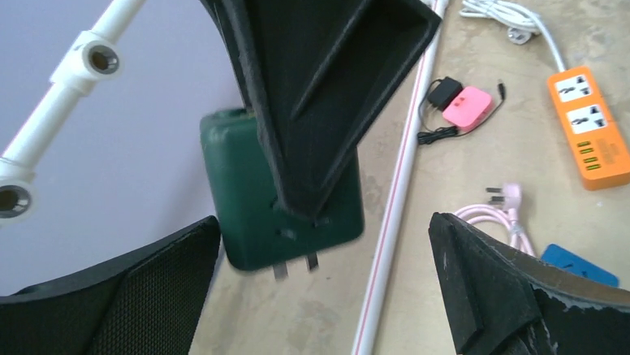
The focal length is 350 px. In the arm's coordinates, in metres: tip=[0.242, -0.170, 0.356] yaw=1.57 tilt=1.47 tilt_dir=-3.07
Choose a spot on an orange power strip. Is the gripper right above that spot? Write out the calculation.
Orange power strip: pixel (603, 159)
Spot straight below the gripper: (330, 220)
Error right in the picture: about 0.143 m
Error up in the picture: about 0.156 m
Picture right, in the arm's axes = (cos(yaw), sin(yaw)) = (cos(1.57), sin(1.57)) = (0.001, 1.000)
Picture up, in the arm's axes = (-sin(yaw), cos(yaw)) = (-1.000, 0.001)
Move = error right * picture right + error up * picture up = 0.143 * (0.001, 1.000) + 0.156 * (-1.000, 0.001) = (-0.156, 0.143) m
Goal = tip + move = (0.242, -0.170) + (-0.156, 0.143) = (0.086, -0.027) m
Length of the move = sqrt((-0.156)^2 + 0.143^2) = 0.212 m
Lined up (within 0.02 m)? 0.212 >= 0.02, so no
